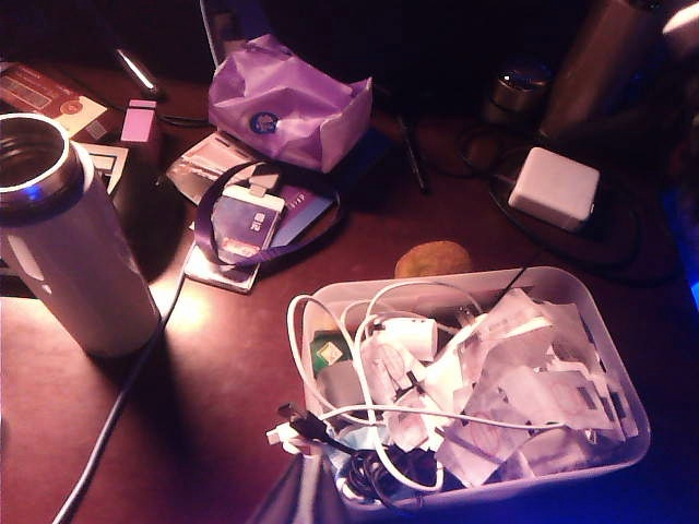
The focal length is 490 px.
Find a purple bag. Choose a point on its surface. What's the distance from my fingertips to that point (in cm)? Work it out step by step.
Where the fingertips would meet: pixel (310, 461), depth ≈ 9.5 cm
Purple bag: pixel (297, 115), depth ≈ 46.5 cm
Ahead = object depth - fingertip depth = 46.5 - 9.5 = 37.0 cm
Right of the fingertips ≈ -4.8 cm
Down from the fingertips ≈ -17.7 cm
Distance = √(ahead² + right² + down²) = √(37.0² + (-4.8)² + (-17.7)²) = 41.3 cm
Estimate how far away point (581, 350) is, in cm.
34.3
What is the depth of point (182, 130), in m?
0.540
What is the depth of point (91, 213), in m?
0.277
